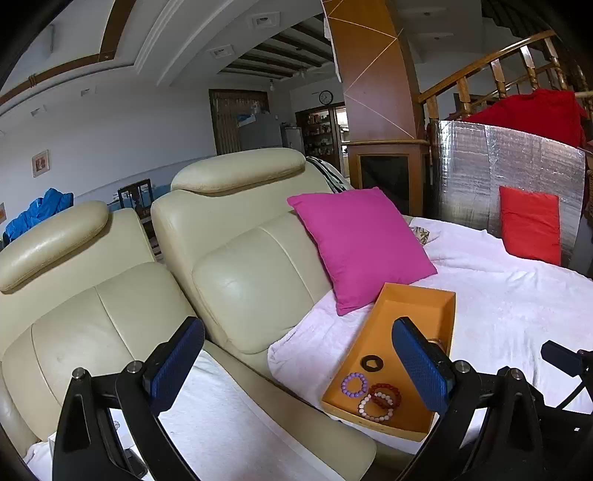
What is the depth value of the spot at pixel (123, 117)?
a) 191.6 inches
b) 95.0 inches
b)
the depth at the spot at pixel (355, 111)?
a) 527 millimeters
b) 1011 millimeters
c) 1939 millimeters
b)
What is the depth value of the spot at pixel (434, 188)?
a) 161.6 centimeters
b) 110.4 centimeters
b)
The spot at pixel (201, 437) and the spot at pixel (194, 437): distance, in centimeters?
1.3 centimeters
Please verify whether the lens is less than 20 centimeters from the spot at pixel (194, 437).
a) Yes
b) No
b)
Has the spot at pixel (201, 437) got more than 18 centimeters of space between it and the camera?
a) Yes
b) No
a)
